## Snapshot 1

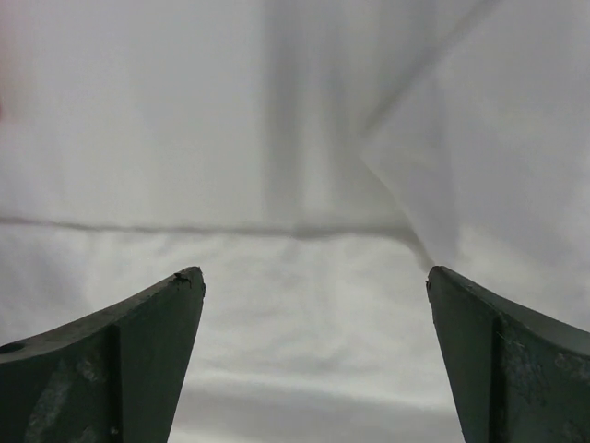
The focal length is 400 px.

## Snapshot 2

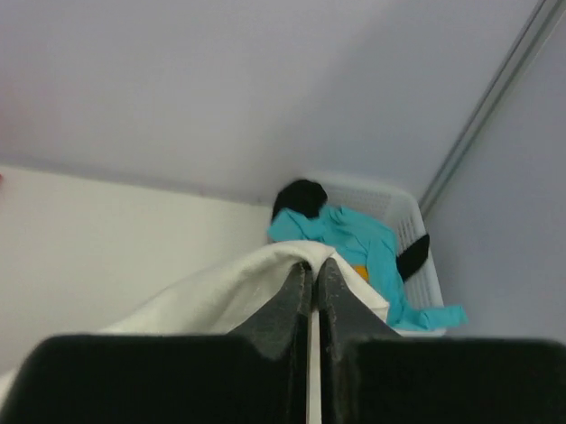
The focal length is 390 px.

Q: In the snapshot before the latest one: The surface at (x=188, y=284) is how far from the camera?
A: Around 5.3 inches
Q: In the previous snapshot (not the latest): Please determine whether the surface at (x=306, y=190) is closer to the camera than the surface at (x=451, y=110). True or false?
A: False
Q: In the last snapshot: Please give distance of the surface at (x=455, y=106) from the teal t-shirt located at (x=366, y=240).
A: Around 11.6 inches
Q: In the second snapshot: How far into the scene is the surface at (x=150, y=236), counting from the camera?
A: Around 30.6 inches
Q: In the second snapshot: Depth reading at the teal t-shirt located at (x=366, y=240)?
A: Around 28.8 inches
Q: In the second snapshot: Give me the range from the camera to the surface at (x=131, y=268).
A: Around 28.5 inches
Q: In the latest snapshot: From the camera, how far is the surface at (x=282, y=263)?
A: Around 6.0 inches
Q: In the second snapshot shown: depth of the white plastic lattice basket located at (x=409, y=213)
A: Around 32.2 inches
